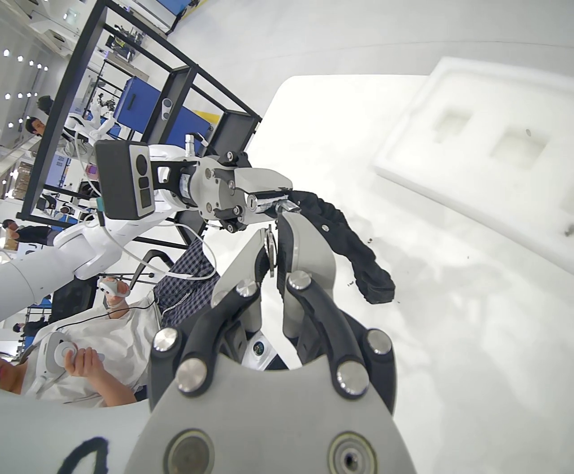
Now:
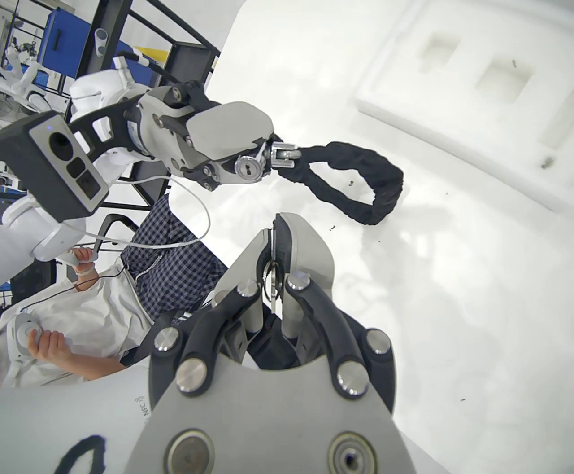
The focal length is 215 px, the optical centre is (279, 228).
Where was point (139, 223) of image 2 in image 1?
[174, 260]
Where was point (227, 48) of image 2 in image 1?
[268, 116]
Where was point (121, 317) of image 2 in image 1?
[142, 350]
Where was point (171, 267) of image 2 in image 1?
[195, 305]
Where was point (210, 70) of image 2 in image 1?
[253, 132]
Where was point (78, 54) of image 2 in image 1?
[147, 116]
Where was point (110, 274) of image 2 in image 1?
[140, 306]
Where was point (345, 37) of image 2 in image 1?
[367, 111]
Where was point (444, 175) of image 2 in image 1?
[464, 238]
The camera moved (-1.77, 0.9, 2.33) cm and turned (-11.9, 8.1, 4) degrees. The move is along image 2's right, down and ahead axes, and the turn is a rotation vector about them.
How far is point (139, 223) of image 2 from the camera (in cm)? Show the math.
Match in image 1: (174, 260)
Lens distortion: small
Corrected for the turn = (174, 260) rotated by (11.9, -8.1, -4) degrees = (136, 225)
Shift in x = 136 - 139 = -3 px, too small to triangulate
Depth by eye ≈ 193.7 cm
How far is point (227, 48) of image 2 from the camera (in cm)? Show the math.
Match in image 1: (268, 116)
Lens distortion: too large to triangulate
Depth by eye ≈ 52.7 cm
